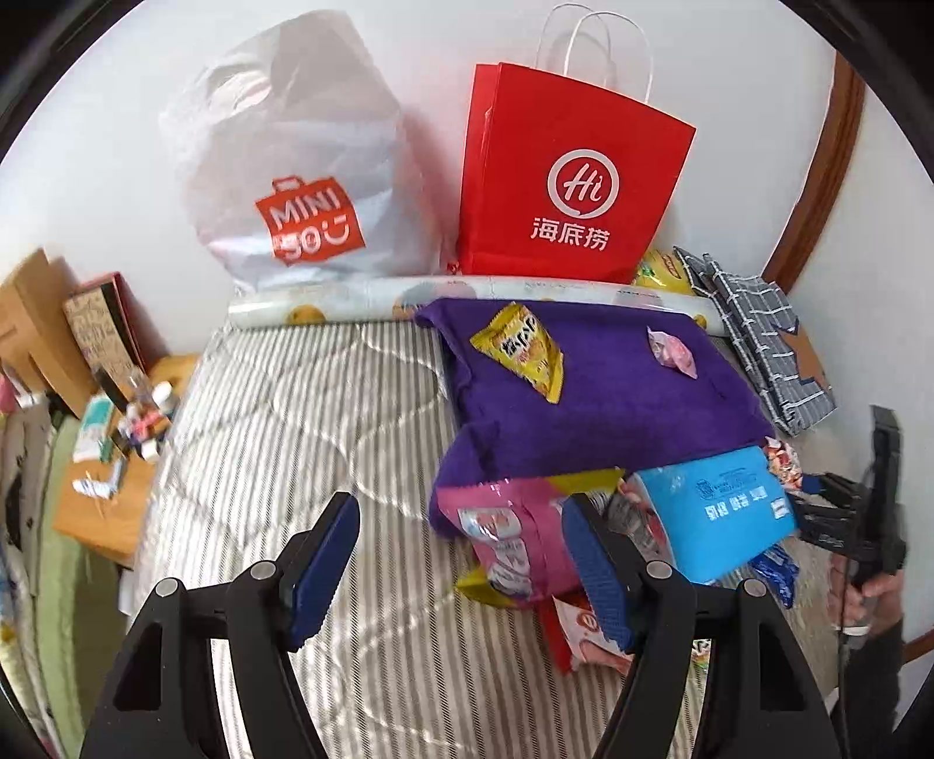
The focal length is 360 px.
Prompt: What is the 3D position of the yellow snack packet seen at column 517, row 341 relative to the camera, given as x, y, z in inches with axes x forward, y right, z up?
Response: (11.5, 1.8, 2.1)

